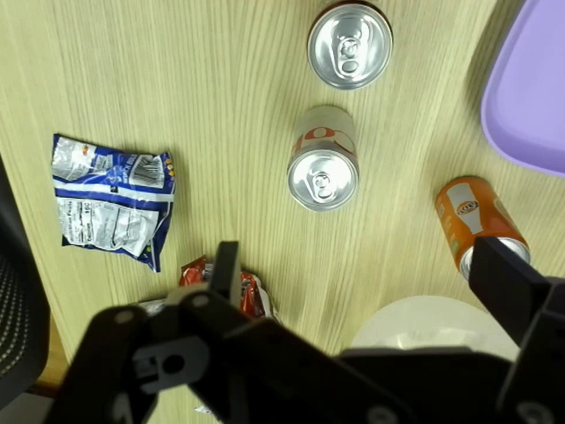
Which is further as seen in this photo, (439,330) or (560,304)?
(439,330)

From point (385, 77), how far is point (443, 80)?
0.166 feet

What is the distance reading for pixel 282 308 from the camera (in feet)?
1.805

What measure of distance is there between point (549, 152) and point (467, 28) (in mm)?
140

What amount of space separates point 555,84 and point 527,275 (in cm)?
32.0

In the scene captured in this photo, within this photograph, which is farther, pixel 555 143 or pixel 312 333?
pixel 312 333

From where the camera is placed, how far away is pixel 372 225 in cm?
46.9

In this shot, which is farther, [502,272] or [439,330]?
[439,330]

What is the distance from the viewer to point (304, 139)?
1.111 ft

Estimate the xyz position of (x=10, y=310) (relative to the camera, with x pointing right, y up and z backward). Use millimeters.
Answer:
(-522, -189, -817)

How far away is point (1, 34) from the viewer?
0.402 metres

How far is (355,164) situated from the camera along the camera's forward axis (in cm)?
32.3

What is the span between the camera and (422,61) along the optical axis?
375 millimetres

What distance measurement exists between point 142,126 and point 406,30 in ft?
0.876

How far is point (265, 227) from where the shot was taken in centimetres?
48.6

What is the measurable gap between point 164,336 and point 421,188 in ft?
1.246

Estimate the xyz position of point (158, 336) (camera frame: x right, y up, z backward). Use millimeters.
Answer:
(-30, -30, -105)

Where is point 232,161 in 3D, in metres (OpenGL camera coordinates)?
(-0.053, 0.053, -0.447)

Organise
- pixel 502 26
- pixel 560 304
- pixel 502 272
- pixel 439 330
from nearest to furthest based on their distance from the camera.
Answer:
1. pixel 560 304
2. pixel 502 272
3. pixel 502 26
4. pixel 439 330

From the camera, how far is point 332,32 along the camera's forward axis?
273 millimetres

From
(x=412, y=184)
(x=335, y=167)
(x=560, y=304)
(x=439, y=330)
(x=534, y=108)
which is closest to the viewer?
(x=560, y=304)

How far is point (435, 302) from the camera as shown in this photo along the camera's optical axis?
0.467 metres

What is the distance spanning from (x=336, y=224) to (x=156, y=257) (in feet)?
0.645
